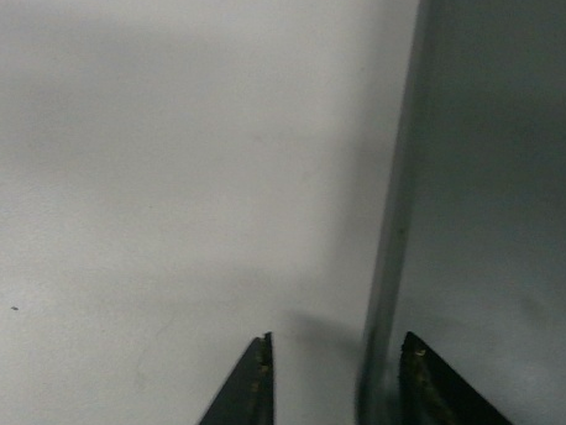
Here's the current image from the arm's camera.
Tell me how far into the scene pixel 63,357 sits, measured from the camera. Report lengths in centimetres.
11.3 centimetres

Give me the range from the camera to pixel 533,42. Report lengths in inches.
4.6 inches

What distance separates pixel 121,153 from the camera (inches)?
4.6 inches

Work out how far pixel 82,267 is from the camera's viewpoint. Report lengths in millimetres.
115 millimetres

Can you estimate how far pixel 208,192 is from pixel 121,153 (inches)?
0.9 inches

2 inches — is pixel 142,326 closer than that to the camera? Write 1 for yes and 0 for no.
0

